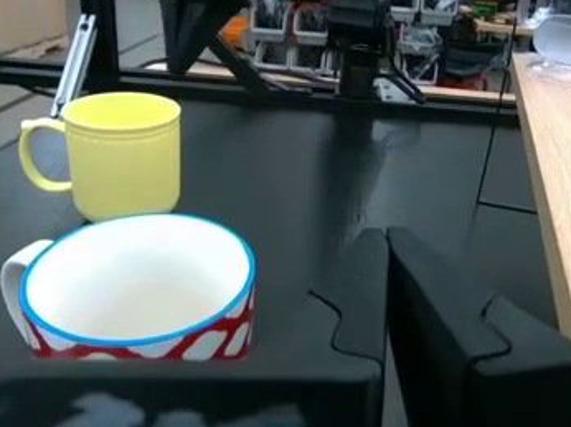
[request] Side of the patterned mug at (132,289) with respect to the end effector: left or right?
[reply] Left.
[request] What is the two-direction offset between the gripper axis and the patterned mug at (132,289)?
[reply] Left 96 mm / down 78 mm.
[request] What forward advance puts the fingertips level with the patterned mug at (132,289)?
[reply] Approx. 98 mm.
